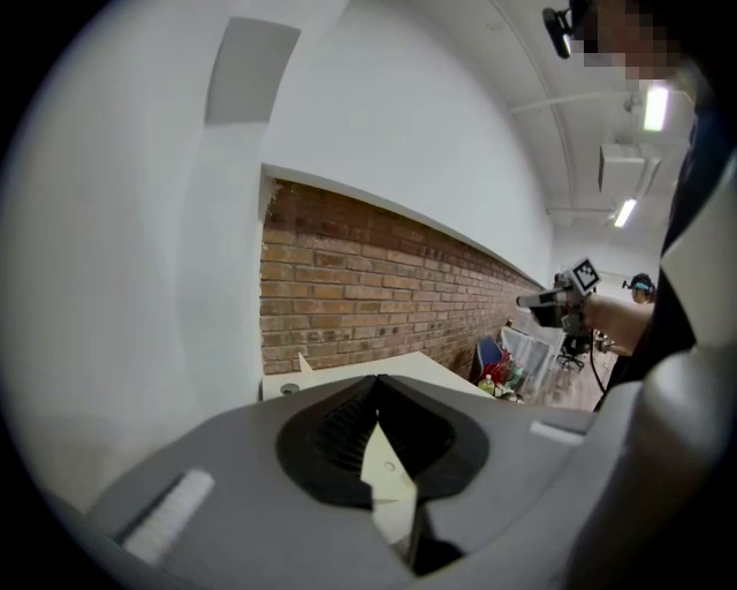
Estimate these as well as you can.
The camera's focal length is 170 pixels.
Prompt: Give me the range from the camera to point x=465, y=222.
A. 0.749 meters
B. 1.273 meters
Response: A

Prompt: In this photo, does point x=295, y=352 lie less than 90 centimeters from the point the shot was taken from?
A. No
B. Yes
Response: B

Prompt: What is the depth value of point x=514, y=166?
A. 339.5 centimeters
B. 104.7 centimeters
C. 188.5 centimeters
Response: B

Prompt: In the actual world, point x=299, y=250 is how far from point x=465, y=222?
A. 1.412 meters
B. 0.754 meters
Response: B

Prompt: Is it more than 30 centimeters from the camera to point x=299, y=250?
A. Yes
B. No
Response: A

